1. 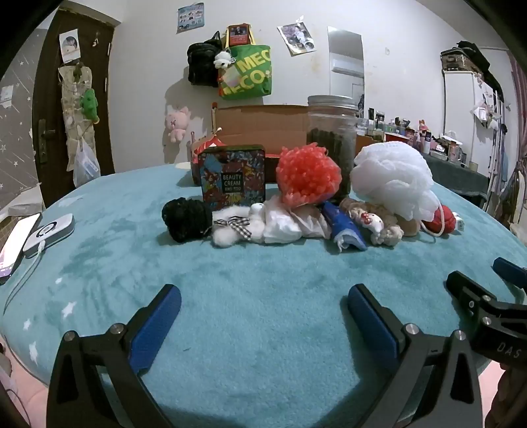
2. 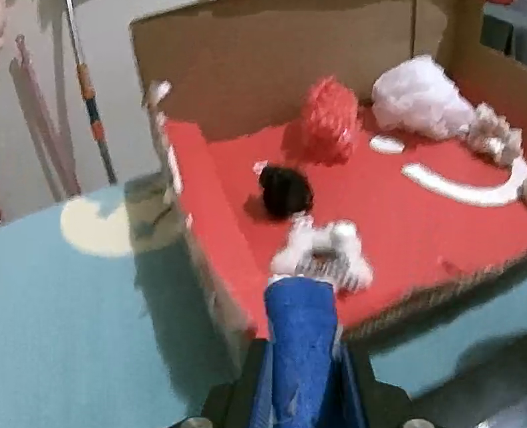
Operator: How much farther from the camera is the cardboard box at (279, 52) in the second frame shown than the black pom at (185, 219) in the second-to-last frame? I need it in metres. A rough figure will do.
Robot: 0.21
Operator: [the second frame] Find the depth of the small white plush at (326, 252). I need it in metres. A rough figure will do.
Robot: 0.25
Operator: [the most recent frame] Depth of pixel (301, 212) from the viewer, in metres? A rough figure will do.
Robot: 0.29
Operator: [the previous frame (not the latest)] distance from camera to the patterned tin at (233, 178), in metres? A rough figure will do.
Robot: 0.20
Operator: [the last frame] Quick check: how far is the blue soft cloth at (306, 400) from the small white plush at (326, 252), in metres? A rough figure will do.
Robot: 0.15
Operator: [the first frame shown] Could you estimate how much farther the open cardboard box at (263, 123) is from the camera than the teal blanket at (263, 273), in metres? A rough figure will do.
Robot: 0.35
